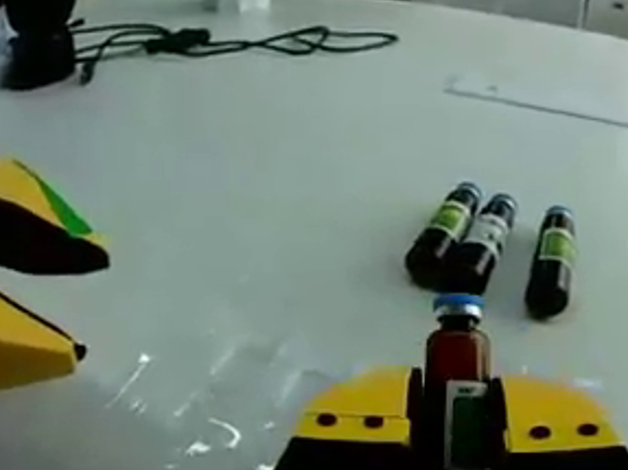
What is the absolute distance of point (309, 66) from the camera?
1.542ft

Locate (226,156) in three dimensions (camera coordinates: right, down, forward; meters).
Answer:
(-0.060, -0.050, 0.305)

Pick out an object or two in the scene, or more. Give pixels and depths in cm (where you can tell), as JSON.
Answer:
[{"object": "white bench", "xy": [300, 160], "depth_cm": 29.8}, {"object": "black cable", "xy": [224, 42]}, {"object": "brown medicine bottle", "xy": [456, 357], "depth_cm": 10.7}]

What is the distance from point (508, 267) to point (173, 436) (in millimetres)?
161

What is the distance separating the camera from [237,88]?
41.7 centimetres

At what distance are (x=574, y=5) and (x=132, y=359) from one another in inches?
51.79

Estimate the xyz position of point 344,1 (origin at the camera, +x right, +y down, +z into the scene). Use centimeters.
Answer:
(4.1, -47.5, 87.1)

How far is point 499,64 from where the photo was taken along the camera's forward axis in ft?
1.60

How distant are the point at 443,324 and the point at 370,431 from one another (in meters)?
0.04

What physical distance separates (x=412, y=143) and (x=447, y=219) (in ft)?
0.41

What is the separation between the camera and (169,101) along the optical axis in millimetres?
394

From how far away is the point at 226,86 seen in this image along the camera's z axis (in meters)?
0.42

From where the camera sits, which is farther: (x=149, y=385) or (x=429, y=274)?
(x=429, y=274)

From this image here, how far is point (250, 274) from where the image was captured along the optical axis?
0.692 ft

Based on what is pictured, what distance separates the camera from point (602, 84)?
440 millimetres

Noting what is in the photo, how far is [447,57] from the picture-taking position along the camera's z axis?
20.02 inches

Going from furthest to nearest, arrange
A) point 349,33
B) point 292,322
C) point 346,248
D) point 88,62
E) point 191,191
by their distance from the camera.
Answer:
point 349,33 → point 88,62 → point 191,191 → point 346,248 → point 292,322

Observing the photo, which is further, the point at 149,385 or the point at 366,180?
the point at 366,180
